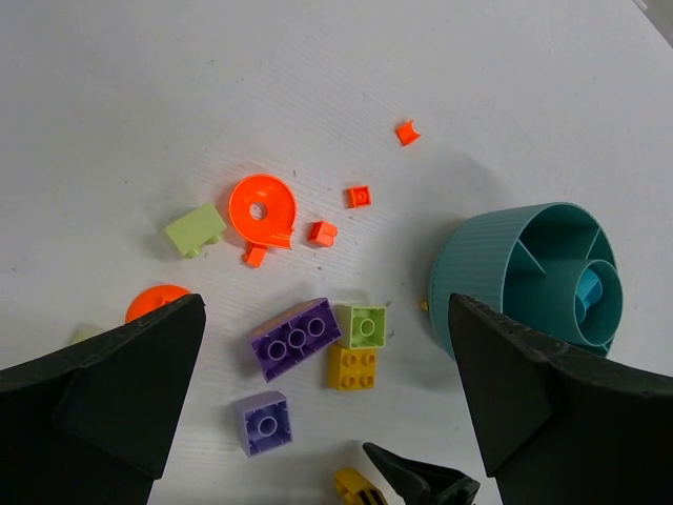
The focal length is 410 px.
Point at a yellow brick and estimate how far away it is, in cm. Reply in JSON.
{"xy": [351, 370], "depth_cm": 30.7}
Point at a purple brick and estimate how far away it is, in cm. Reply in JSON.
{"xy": [305, 328], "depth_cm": 28.7}
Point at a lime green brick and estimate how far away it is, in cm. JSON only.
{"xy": [200, 228], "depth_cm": 24.4}
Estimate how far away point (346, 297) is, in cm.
32.7
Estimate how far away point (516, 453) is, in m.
0.094
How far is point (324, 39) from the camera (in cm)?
31.9
